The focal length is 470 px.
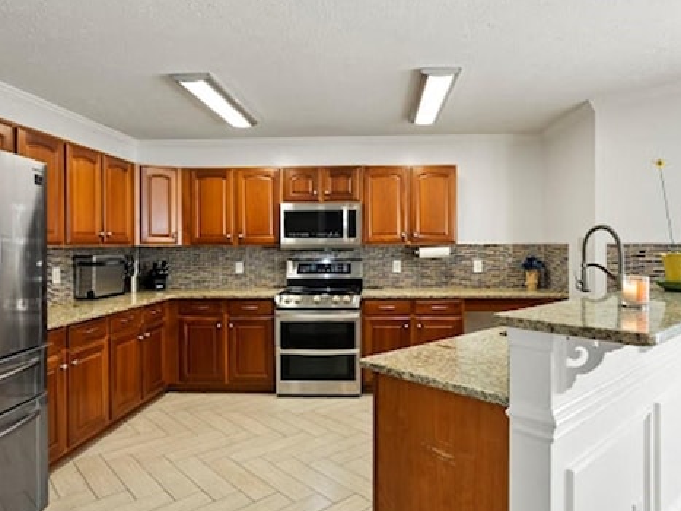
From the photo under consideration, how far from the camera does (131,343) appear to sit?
3.69 meters

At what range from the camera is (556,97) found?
11.5 feet

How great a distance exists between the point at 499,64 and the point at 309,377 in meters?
2.91

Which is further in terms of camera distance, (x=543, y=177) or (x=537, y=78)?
(x=543, y=177)

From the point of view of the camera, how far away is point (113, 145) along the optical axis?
448 cm

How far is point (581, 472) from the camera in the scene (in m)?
1.41

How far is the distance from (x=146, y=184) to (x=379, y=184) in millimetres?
2198

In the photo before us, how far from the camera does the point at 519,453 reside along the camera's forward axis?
135cm

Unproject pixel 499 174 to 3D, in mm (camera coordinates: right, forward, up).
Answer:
(1607, 4791, 820)

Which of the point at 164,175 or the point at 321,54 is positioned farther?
the point at 164,175

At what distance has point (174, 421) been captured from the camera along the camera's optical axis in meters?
3.70

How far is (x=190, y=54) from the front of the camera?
104 inches

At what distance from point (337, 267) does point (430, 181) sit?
126 centimetres

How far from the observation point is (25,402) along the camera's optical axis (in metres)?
2.26

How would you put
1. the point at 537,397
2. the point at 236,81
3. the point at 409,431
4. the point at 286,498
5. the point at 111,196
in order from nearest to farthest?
the point at 537,397, the point at 409,431, the point at 286,498, the point at 236,81, the point at 111,196

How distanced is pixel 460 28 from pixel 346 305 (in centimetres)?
251

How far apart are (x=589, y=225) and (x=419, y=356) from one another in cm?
260

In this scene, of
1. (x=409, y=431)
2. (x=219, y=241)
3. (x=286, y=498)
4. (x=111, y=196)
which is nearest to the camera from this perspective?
(x=409, y=431)

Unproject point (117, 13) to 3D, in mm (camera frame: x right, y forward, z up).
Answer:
(-1032, 2172, 1117)

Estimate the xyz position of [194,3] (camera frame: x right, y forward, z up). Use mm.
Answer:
(-647, 2084, 1116)

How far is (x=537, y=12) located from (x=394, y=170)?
7.87ft

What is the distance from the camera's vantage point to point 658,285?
7.14 ft

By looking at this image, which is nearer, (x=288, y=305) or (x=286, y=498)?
(x=286, y=498)
